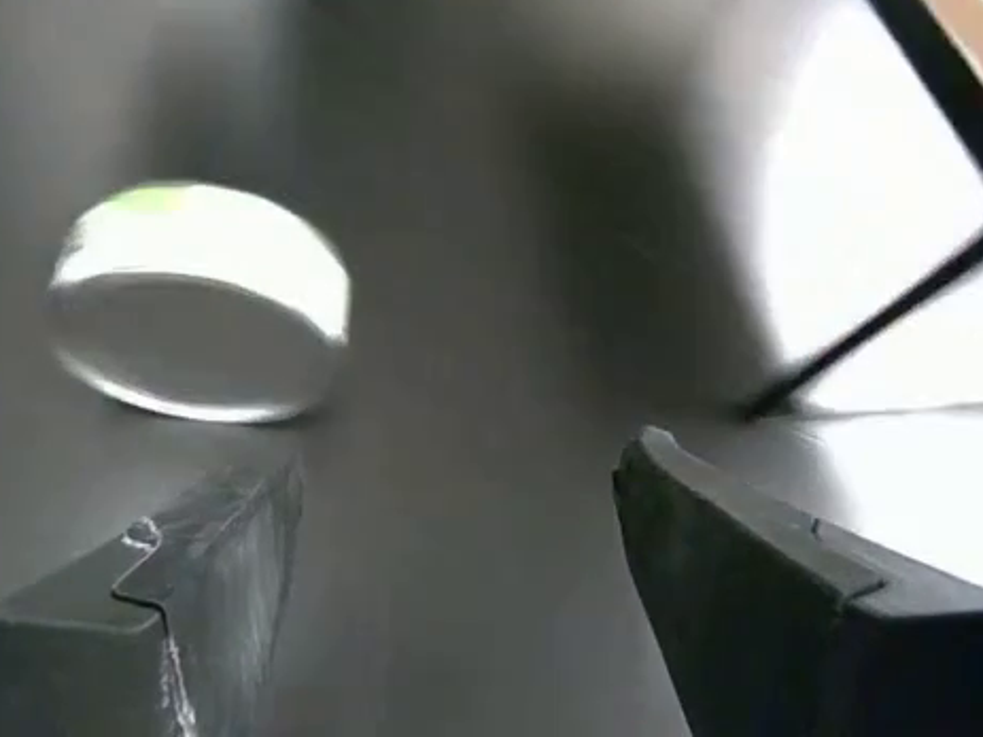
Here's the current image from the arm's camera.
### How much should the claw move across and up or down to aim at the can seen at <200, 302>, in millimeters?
66 to the left / 2 up

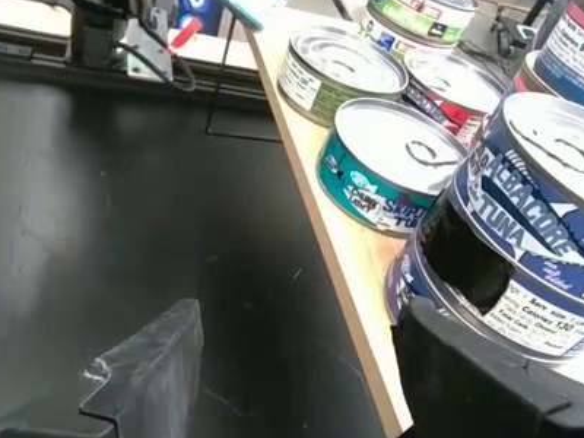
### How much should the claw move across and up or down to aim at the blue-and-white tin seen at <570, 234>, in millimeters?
83 to the right / 8 up

